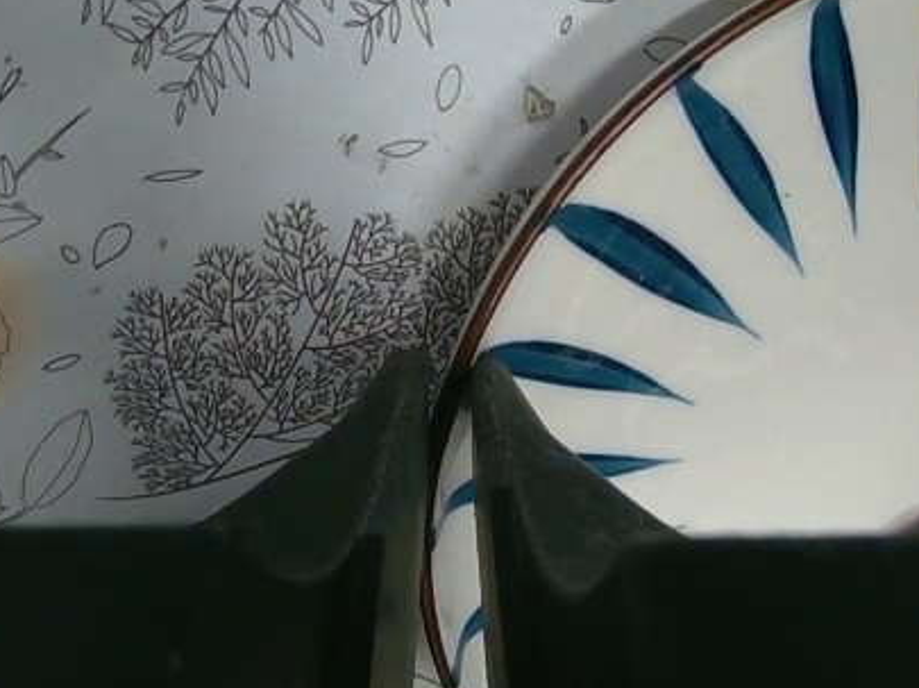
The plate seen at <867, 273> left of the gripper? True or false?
false
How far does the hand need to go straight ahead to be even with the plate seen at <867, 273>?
0.025 m.
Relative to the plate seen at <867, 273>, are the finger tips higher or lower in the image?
Lower.
